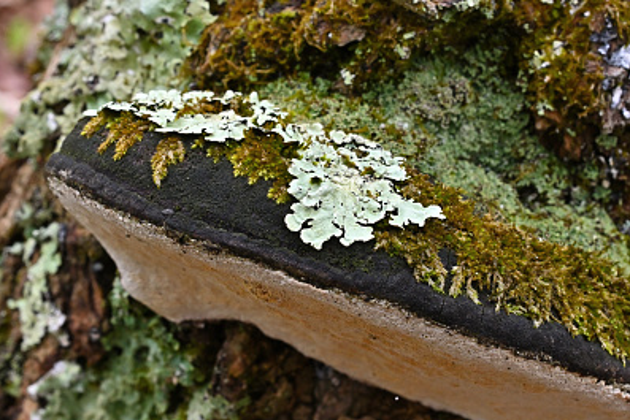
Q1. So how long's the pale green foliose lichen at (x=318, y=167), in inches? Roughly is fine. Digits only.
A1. 4

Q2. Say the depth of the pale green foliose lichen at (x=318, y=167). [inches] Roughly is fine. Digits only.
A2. 10

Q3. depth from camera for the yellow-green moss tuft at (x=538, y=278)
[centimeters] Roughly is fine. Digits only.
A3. 25

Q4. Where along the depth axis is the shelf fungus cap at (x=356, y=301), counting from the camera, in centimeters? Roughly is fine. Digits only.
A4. 23

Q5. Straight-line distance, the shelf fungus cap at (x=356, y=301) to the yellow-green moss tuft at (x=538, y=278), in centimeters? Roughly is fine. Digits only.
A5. 5

